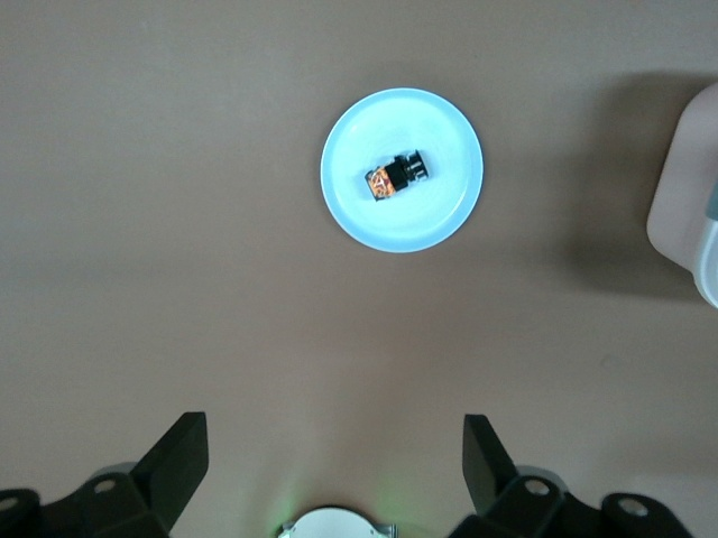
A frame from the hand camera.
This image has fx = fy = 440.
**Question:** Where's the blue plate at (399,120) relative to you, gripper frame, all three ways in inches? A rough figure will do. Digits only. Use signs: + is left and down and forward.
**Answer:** (-2, -8, 14)

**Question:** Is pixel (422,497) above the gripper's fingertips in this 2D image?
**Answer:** no

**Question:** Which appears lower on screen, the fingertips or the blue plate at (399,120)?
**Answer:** the fingertips

